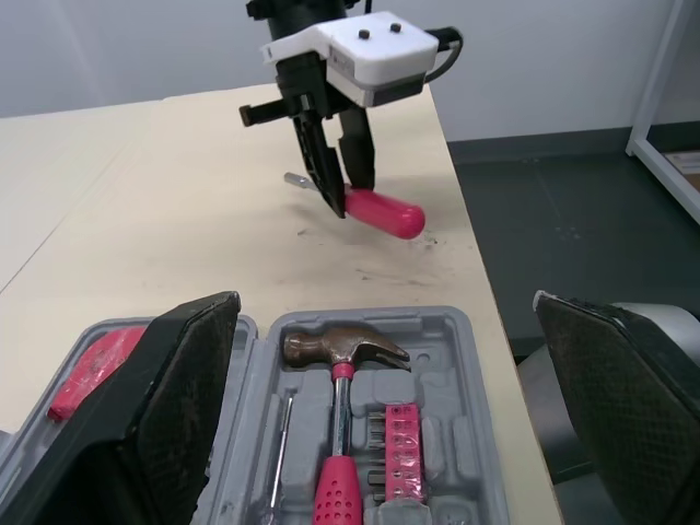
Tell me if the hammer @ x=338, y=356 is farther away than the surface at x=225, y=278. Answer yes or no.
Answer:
No
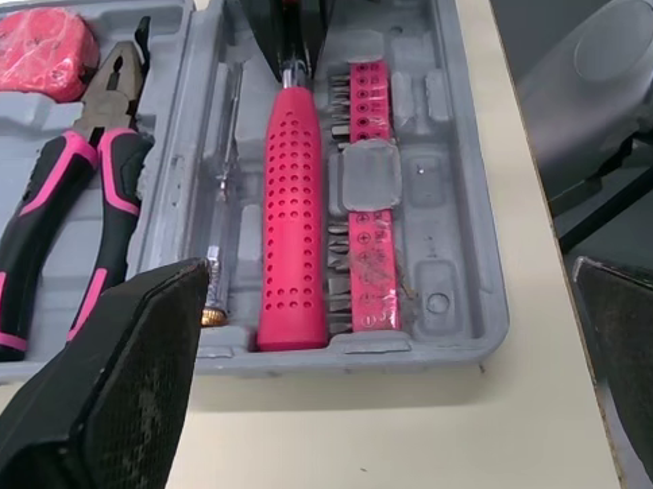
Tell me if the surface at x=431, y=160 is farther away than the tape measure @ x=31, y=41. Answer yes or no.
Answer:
No
